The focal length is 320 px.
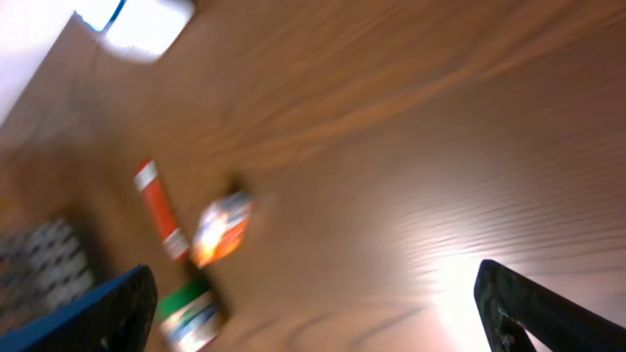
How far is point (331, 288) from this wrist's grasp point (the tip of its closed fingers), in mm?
281

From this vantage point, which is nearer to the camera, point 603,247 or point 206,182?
point 603,247

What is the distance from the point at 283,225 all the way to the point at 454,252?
185mm

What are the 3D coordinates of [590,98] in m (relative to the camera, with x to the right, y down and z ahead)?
(0.189, -0.051, 0.212)

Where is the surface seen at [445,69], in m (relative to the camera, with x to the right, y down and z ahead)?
(0.108, -0.083, 0.252)

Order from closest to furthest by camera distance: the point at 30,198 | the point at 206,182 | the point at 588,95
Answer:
the point at 588,95 < the point at 206,182 < the point at 30,198

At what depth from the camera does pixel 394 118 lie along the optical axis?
0.919 feet

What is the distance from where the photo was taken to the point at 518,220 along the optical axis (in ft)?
0.817

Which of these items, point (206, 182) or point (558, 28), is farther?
point (206, 182)

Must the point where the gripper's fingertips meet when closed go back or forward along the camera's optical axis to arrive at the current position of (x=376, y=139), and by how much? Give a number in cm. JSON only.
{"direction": "forward", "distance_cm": 19.8}

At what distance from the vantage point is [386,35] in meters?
0.268

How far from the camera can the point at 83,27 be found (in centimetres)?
48.8

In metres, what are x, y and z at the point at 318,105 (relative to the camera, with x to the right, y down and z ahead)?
(0.008, -0.069, 0.314)

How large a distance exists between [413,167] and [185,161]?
0.306 meters

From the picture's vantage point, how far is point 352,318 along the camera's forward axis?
35.2 cm

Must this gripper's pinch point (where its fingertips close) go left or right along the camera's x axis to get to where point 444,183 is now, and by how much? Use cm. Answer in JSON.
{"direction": "right", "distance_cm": 11.5}

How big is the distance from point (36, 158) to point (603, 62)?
36.33 inches

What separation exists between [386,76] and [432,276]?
0.614 feet

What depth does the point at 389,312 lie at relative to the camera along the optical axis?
32.7cm

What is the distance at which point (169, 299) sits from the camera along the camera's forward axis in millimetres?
424

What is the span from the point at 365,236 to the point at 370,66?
0.163 metres

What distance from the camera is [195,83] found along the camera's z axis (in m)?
0.393

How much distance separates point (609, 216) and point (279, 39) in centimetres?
30.9

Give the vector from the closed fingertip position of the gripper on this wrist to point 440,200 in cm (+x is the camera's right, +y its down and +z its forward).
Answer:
(11.4, -1.2, 18.1)

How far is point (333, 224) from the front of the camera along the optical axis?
0.337 meters

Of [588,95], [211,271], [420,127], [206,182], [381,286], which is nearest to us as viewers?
[588,95]

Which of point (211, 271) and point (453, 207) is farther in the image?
point (211, 271)
